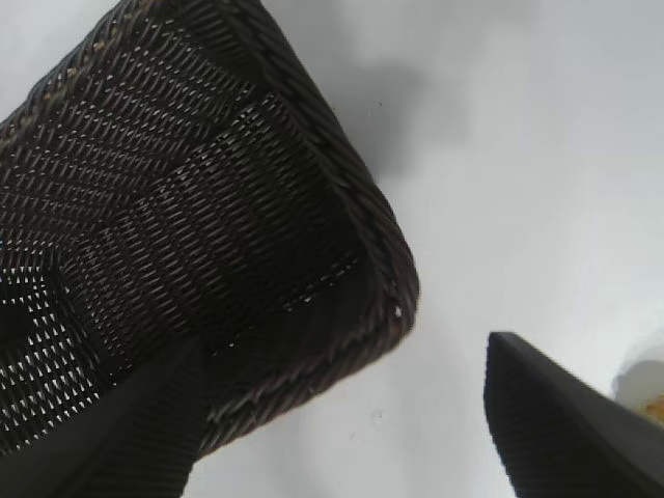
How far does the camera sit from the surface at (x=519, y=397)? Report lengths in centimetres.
10.3 centimetres
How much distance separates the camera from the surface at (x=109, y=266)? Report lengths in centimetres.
38.4 centimetres
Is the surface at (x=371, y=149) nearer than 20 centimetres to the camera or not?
Nope
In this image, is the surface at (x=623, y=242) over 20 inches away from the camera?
Nope
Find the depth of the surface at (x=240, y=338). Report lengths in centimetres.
35.0 centimetres
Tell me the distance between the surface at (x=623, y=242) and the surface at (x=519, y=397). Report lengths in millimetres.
244 millimetres
